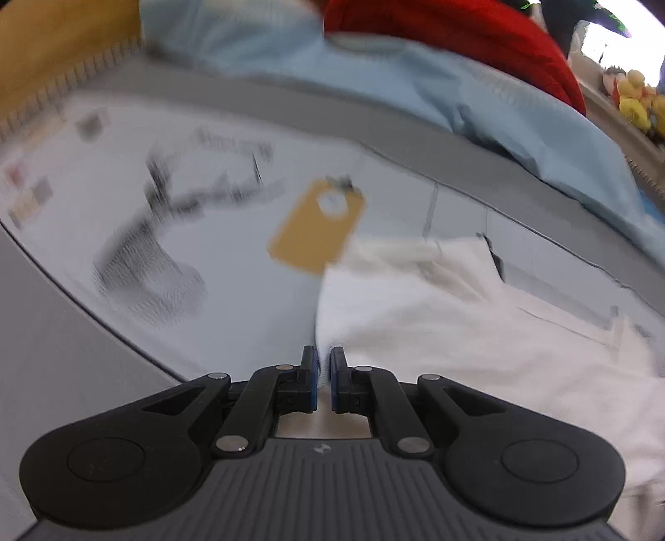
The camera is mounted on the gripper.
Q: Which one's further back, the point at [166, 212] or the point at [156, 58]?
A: the point at [156, 58]
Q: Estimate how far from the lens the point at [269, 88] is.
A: 18.1 in
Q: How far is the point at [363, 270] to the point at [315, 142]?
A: 8.9 in
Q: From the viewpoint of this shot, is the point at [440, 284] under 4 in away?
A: no
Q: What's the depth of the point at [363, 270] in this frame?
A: 8.9 in
